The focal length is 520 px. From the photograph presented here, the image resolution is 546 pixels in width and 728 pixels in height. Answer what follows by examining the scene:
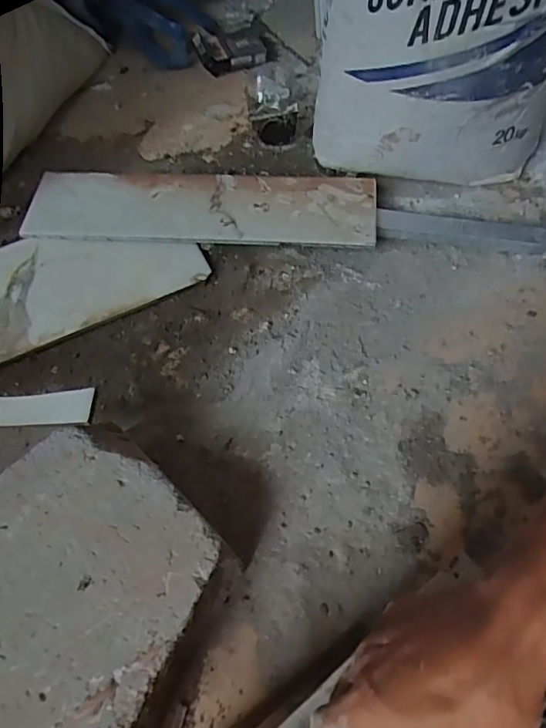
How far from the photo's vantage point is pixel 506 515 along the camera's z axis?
1.424 feet

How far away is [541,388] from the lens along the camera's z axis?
1.595ft

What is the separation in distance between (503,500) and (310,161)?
17.34 inches

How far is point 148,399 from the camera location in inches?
19.78

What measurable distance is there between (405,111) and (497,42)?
9.5 centimetres

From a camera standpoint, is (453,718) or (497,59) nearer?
(453,718)

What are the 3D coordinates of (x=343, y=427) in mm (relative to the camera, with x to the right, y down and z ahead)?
(64, 58, 477)

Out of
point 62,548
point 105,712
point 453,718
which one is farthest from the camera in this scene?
point 62,548

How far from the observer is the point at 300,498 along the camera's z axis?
448 millimetres

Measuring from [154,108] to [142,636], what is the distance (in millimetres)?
629

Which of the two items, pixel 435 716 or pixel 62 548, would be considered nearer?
pixel 435 716

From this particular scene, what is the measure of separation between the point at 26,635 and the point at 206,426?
0.21 meters

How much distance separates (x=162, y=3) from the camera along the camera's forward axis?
710 mm

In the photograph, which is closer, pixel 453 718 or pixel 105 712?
pixel 453 718

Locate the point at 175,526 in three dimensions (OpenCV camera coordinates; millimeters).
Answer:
(-69, 115, 372)

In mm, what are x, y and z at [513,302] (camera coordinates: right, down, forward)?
(245, -62, 533)

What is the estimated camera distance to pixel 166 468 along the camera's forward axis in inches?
18.35

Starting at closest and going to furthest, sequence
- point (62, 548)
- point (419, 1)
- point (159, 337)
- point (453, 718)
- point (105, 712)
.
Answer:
point (453, 718)
point (105, 712)
point (62, 548)
point (419, 1)
point (159, 337)

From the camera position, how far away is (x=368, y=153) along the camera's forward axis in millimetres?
577

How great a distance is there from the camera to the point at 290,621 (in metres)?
0.40

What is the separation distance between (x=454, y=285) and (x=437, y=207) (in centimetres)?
11.0

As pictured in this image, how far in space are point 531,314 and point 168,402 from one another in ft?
1.21

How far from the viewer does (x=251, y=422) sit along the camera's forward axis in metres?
0.48
